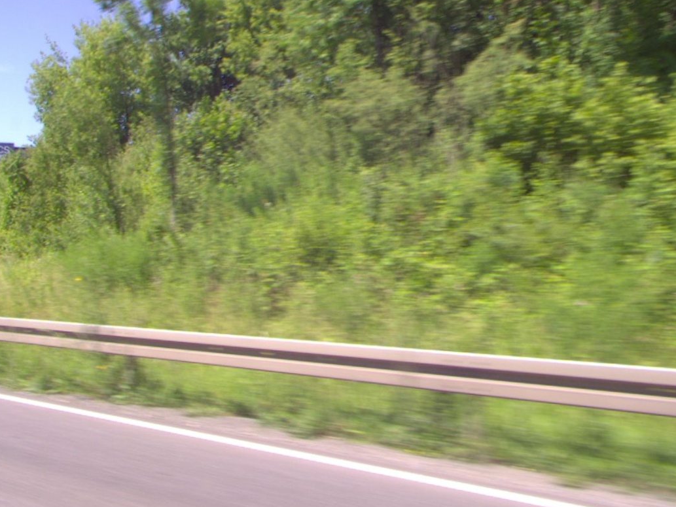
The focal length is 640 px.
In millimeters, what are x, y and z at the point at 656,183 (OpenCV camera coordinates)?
(5593, -1190, 11676)

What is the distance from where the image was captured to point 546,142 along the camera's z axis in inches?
560

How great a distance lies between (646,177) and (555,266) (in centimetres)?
203

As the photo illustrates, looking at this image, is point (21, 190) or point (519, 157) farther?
point (21, 190)

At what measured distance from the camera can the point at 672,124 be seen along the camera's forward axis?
1295 centimetres

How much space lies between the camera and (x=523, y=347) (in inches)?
313

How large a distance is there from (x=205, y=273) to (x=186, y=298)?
1.65 m

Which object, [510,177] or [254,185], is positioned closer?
[510,177]

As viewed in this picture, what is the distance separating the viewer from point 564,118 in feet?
42.9

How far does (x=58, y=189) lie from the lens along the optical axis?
101 ft

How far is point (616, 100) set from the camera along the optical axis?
489 inches

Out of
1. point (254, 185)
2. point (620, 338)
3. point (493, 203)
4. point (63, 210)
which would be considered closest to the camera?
point (620, 338)

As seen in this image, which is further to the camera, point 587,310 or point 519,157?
point 519,157

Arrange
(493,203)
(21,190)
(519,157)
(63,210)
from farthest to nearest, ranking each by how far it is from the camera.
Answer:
(21,190), (63,210), (519,157), (493,203)

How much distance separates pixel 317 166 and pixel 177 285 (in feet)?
21.1

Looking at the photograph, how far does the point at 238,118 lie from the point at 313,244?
35.2 ft

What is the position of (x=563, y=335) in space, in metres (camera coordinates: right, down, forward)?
(2.62, 0.92, 7.68)

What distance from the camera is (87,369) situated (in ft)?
28.5

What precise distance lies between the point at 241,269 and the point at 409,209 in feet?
11.7

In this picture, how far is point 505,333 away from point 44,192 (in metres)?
26.4

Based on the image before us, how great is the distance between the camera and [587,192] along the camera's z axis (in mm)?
11815

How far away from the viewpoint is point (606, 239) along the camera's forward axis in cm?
1025

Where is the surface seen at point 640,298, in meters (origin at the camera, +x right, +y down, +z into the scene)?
(4.07, 0.58, 8.92)
